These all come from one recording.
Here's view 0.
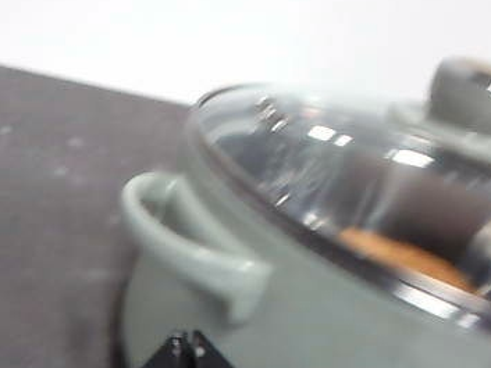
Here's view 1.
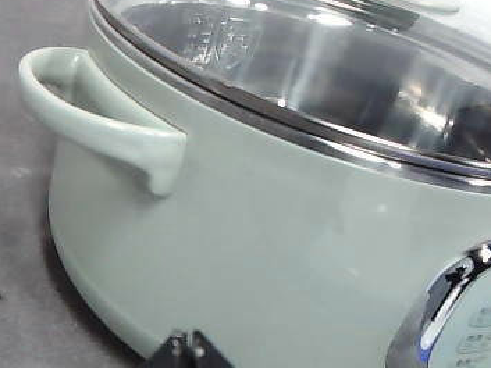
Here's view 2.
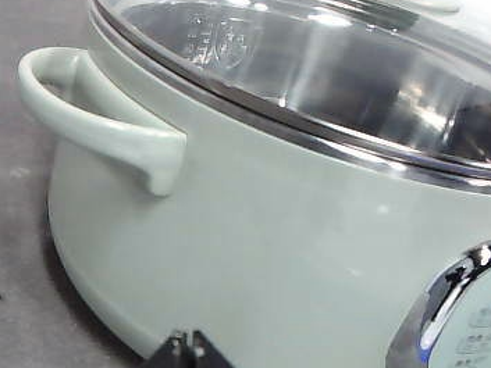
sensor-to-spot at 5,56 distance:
52.4 cm
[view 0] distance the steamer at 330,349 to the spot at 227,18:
62.9 cm
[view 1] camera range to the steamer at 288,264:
22.3 cm
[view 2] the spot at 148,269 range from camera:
24.5 cm
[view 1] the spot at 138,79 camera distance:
22.8 cm
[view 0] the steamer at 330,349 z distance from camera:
22.6 cm
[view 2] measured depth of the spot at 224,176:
21.8 cm
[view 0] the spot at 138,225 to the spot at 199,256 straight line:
2.7 cm
